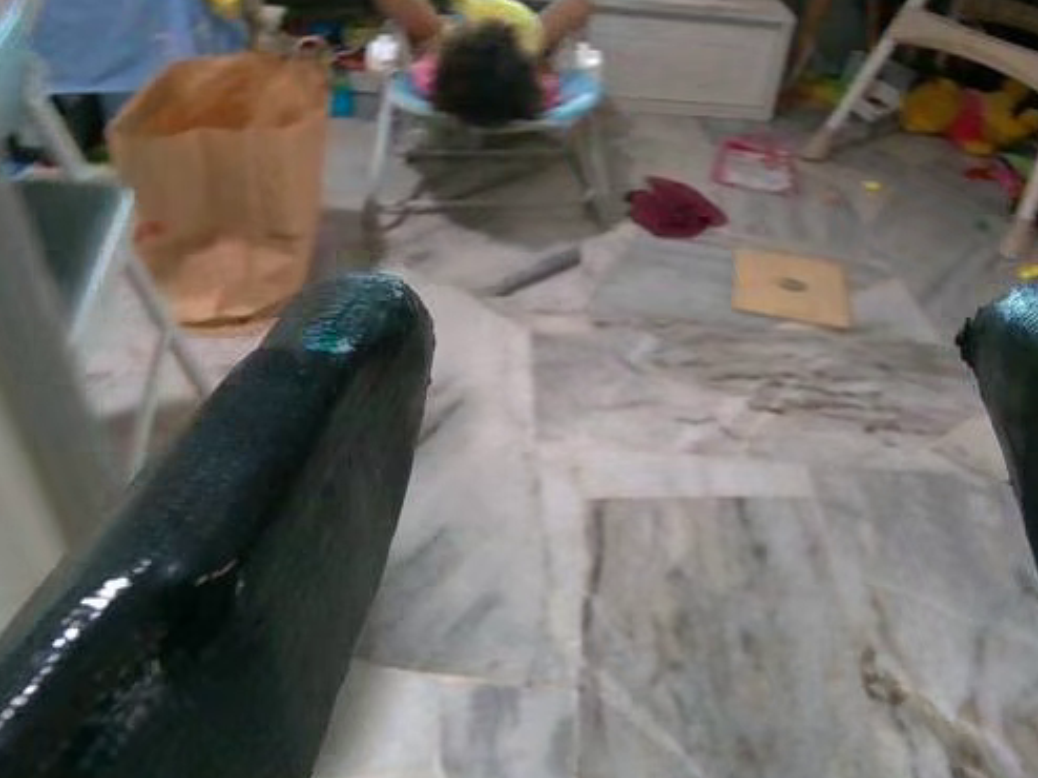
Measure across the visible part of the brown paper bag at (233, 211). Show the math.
Real span ≈ 38.7 cm
Endpoints: (210, 57), (250, 319)
Span in the image = √((250 − 210)² + (319 − 57)²) = 265 px
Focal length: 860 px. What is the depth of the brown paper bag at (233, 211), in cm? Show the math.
Distance = focal length × real span / span in the image = 860 × 38.7 / 265 = 125.6 cm
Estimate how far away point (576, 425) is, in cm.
119.2
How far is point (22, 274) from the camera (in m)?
0.403
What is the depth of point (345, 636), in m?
0.079
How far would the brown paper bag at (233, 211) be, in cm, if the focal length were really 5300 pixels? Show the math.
Distance = focal length × real span / span in the image = 5300 × 38.7 / 265 = 774.0 cm
